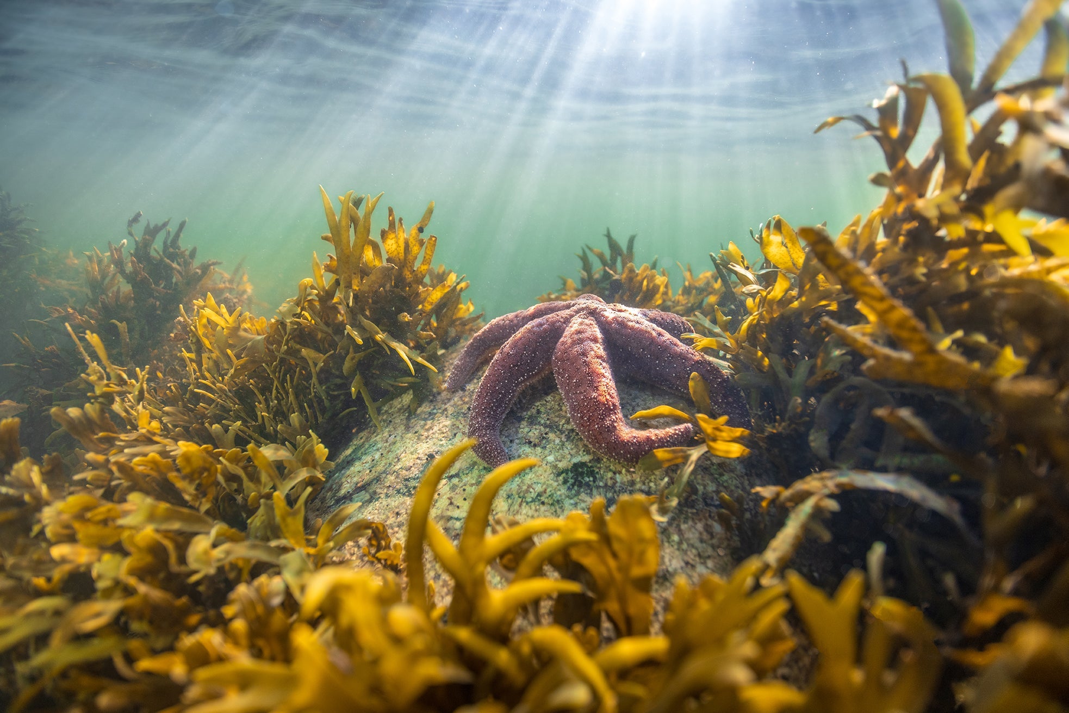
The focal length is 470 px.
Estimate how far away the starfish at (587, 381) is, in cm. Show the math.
Endpoints: (474, 451), (727, 374)
Real span: about 13.7 cm
Span in pixels = sqrt((727 - 474)^2 + (451 - 374)^2) = 264 px
Distance from the camera = focal length * real span / span in pixels = 470 * 13.7 / 264 = 24.4 cm
